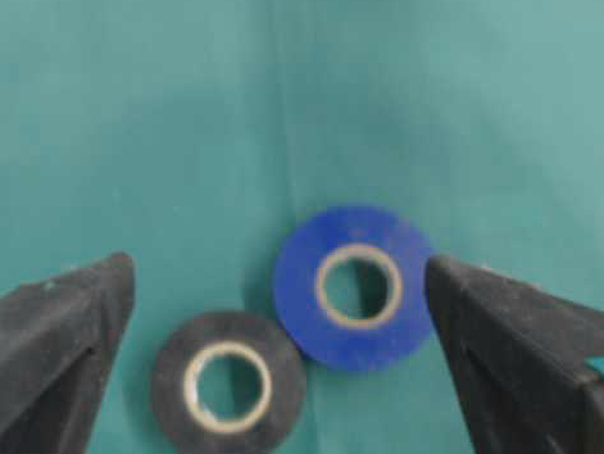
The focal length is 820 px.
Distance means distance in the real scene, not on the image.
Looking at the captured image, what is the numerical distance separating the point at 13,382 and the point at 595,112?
14.41 inches

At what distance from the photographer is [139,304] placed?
37.6cm

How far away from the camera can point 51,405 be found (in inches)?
5.27

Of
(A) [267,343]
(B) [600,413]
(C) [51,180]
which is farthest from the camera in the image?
(C) [51,180]

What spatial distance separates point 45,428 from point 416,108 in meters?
0.306

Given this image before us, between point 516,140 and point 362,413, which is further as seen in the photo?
point 516,140

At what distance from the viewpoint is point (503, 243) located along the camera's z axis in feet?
1.286

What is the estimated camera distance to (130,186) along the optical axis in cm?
38.9

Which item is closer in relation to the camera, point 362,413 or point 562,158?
point 362,413

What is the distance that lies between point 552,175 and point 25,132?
25.7cm

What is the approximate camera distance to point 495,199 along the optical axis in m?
0.397

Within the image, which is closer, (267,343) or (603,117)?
(267,343)

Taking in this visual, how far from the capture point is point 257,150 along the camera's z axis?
0.396 meters

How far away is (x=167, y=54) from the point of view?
15.97 inches

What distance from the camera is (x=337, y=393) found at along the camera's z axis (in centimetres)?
37.2

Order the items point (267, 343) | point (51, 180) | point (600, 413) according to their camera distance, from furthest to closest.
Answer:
point (51, 180) → point (267, 343) → point (600, 413)

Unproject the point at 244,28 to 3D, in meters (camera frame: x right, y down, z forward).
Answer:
(-0.029, -0.100, 0.411)

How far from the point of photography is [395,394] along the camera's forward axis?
0.373 m

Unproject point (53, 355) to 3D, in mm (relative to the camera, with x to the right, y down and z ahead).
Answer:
(-36, 19, 118)

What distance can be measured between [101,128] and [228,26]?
0.082 meters

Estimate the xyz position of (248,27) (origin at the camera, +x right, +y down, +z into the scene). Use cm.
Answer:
(-2.7, -10.0, 41.1)

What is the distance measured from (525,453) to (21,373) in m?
0.078

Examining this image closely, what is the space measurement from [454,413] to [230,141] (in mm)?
166
